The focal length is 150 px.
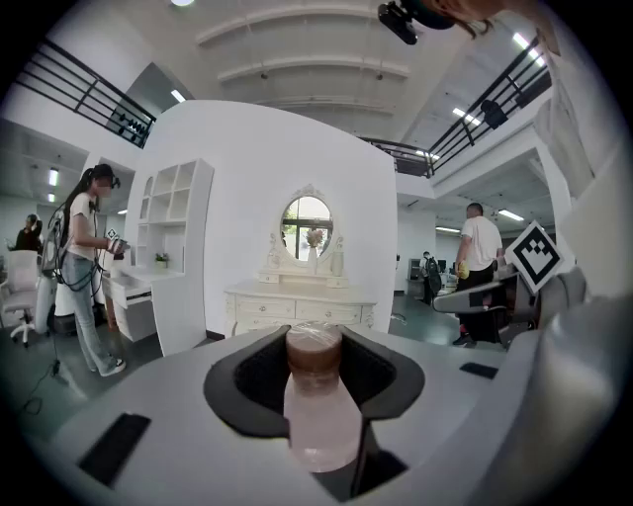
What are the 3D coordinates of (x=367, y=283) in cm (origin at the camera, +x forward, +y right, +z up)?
(125.5, 45.6, -26.1)

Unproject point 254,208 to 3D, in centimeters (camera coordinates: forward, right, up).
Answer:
(130.6, -56.5, 42.5)

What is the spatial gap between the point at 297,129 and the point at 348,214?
106.4 cm

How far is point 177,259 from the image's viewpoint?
1.343 meters

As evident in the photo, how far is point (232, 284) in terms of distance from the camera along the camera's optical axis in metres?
1.317

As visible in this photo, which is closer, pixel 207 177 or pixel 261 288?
pixel 261 288

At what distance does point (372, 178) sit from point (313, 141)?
689 mm

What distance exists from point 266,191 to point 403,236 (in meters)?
3.953

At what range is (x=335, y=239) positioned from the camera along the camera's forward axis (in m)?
1.252

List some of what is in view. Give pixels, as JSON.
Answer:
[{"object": "small pale pink bottle", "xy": [319, 399]}]

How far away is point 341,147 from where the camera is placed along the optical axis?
127.7 cm

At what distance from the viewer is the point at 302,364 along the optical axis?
0.276ft

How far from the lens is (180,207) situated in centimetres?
112.1

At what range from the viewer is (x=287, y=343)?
0.090 m

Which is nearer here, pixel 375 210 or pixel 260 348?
pixel 260 348

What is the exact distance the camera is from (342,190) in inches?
49.91

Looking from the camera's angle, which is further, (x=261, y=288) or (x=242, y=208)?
(x=242, y=208)

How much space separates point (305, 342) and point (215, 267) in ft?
5.212
